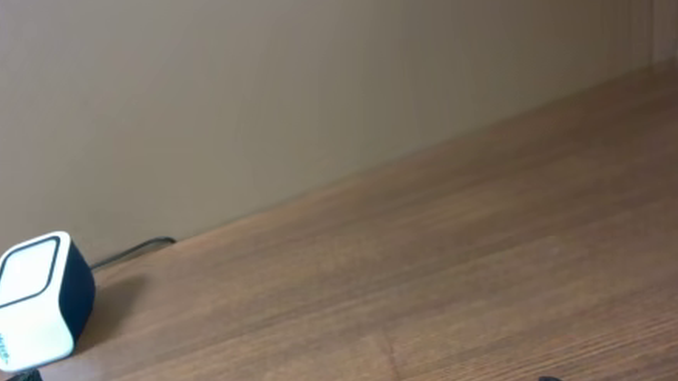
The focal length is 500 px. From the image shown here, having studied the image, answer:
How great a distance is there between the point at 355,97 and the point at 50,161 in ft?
1.191

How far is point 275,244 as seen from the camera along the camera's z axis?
53.4 centimetres

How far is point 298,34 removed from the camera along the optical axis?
1.828 ft

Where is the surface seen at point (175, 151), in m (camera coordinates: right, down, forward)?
(-0.194, -0.045, 0.576)

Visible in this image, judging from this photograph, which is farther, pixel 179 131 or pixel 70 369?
pixel 179 131

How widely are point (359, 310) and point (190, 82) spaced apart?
1.054ft

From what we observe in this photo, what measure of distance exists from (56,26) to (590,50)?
60.9cm

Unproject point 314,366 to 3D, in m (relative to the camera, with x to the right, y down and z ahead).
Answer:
(-0.018, 0.127, 0.354)

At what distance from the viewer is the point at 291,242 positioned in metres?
0.527

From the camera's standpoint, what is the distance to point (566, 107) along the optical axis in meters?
0.632

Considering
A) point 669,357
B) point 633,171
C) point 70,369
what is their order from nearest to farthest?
point 669,357 → point 70,369 → point 633,171

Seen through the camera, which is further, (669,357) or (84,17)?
(84,17)

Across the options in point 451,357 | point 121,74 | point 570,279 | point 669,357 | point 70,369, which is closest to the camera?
point 669,357

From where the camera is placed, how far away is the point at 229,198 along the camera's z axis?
613mm

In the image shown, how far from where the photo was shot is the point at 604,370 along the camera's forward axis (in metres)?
0.291

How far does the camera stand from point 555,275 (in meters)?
0.373

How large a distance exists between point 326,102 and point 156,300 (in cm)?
29.2

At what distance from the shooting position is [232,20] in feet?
1.758

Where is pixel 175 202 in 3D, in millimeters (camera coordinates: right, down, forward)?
(-202, 15, 600)

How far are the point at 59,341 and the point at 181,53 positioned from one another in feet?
1.055

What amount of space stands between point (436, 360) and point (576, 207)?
0.654ft

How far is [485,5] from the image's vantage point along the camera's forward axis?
591mm

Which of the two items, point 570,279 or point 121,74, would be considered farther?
point 121,74
